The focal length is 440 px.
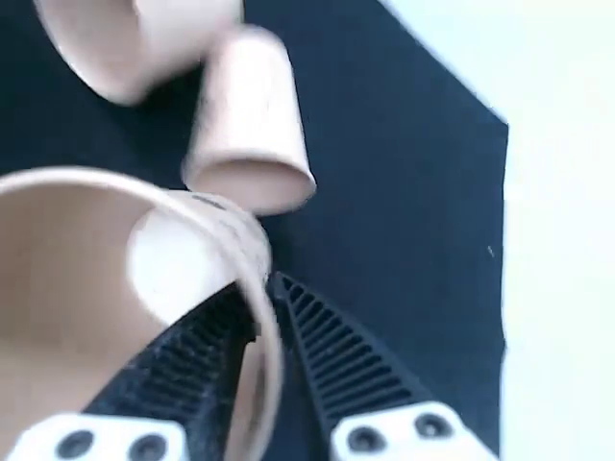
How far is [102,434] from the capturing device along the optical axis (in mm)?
73

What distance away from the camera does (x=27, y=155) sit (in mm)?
220

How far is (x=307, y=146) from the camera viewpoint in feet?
1.109

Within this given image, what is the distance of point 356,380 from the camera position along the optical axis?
9.4 centimetres

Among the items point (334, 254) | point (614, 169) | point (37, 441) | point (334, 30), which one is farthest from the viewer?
point (614, 169)

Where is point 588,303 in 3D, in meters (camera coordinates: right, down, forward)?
(0.334, 0.092, 0.510)

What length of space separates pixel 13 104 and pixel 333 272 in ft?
0.739

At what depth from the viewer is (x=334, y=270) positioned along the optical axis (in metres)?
0.334

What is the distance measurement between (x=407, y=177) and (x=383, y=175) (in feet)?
0.110

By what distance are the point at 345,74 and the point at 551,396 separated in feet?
1.397

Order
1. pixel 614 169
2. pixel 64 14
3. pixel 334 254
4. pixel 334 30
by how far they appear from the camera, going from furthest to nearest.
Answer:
1. pixel 614 169
2. pixel 334 30
3. pixel 334 254
4. pixel 64 14

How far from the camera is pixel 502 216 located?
1.661 feet

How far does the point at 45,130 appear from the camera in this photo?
22.7 cm

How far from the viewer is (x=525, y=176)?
54.4 cm

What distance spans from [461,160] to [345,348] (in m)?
0.415

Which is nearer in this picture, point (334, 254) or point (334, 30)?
point (334, 254)

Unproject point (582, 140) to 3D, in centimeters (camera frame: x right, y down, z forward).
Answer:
(31.9, -9.5, 49.8)

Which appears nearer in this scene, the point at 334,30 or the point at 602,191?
the point at 334,30

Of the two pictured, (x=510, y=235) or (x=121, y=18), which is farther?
(x=510, y=235)

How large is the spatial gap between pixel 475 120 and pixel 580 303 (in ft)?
0.809

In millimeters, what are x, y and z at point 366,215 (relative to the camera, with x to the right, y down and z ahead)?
(54, -7, 366)

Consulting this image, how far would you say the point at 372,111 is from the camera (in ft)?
1.287

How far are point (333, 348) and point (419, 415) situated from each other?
0.027m
